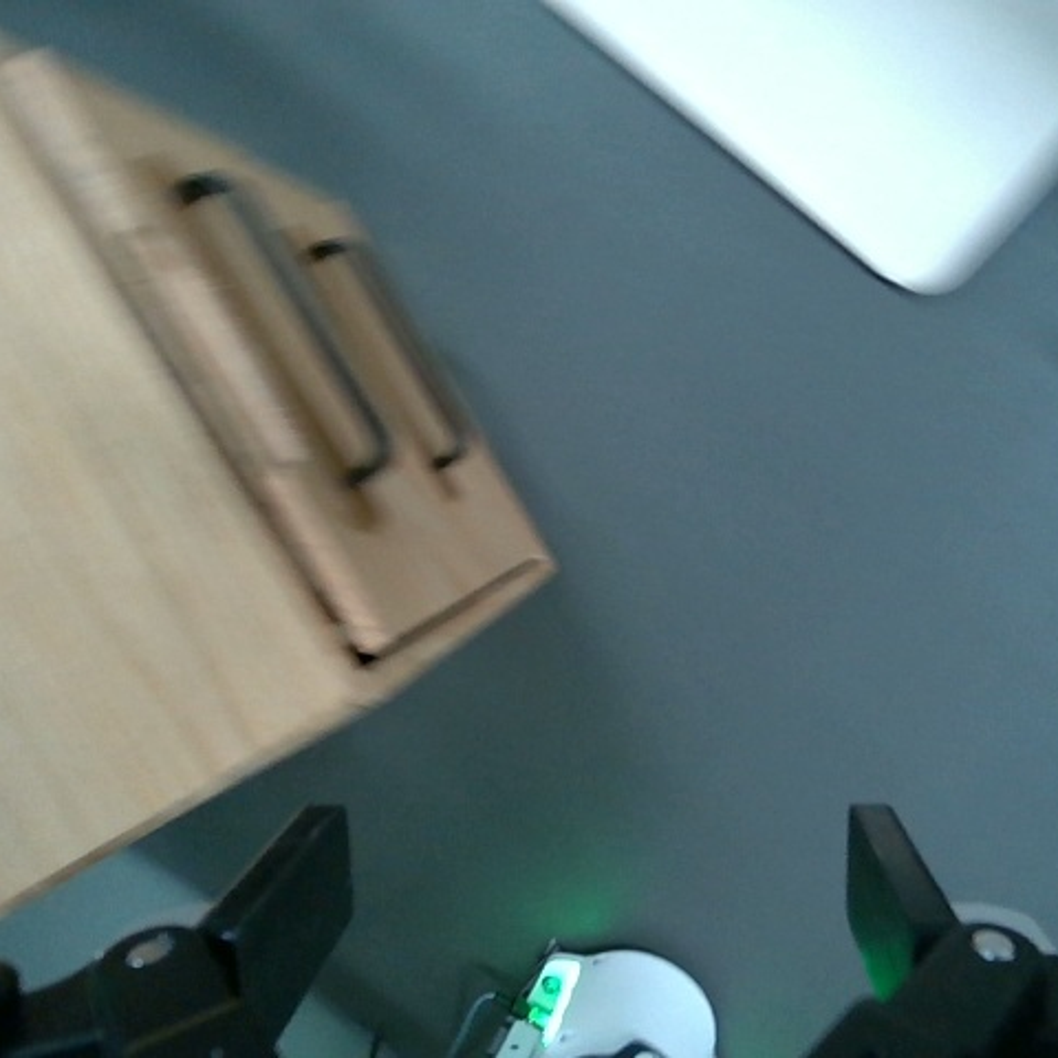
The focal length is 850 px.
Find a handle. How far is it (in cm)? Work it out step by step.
Location: (331, 391)
Endpoints: (204, 172), (380, 467)
Size in the image = √((380 - 204)² + (467 - 172)²) = 344 px
Real size ≈ 14.1 cm
Distance = focal length × real size / size in the image = 850 × 14.1 / 344 = 34.8 cm
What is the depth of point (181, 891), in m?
0.782
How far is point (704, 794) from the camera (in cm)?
69.7
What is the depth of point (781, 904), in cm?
70.2
